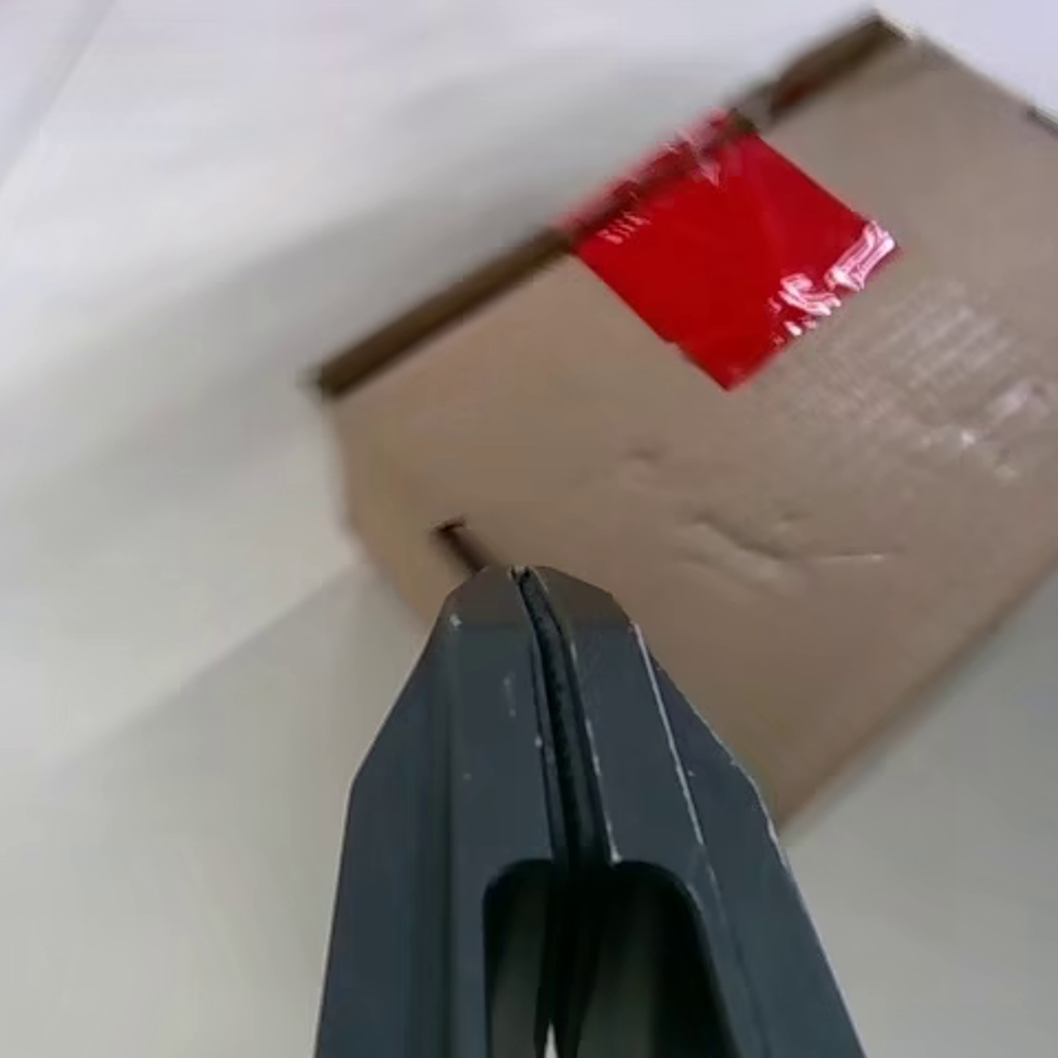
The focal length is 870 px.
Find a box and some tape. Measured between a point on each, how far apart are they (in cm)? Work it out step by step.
Box: at (796, 483), depth ≈ 12.2 cm
Tape: at (728, 241), depth ≈ 14.2 cm
Offset across the image ≈ 4.1 cm
Depth offset = 14.2 - 12.2 = 2.0 cm
Total distance = √(offset across the image² + depth offset²) = √(4.1² + 2.0²) = 4.6 cm
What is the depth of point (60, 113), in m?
0.272
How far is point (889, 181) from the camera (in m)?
0.146
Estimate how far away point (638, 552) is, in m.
0.120
